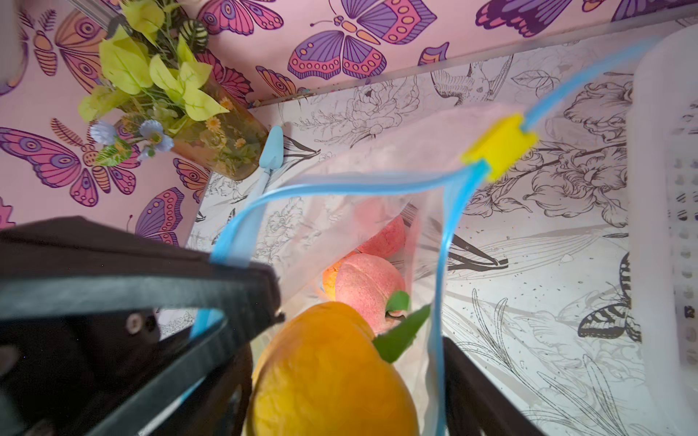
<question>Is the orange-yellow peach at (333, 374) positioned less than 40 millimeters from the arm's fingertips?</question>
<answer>yes</answer>
